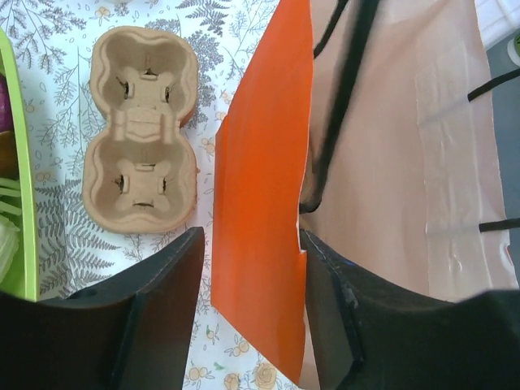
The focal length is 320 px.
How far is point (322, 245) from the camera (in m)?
0.120
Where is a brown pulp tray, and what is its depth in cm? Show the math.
Pixel: (140, 174)
Endpoints: (138, 232), (144, 28)
Size in pixels = sqrt((144 - 138)^2 + (232 - 28)^2) = 204 px
Actual size: about 21.3 cm
Depth = focal length * actual size / size in pixels = 320 * 21.3 / 204 = 33.4 cm
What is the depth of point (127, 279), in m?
0.086
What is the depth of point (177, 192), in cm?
32.6
